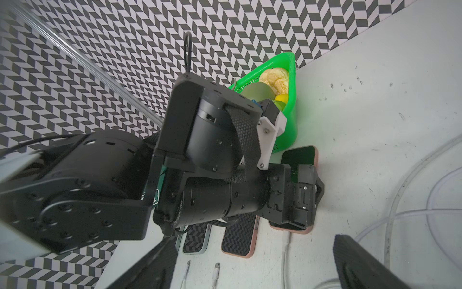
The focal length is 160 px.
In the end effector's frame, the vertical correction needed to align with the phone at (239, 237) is 17 cm down.
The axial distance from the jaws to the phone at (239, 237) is 13 cm.
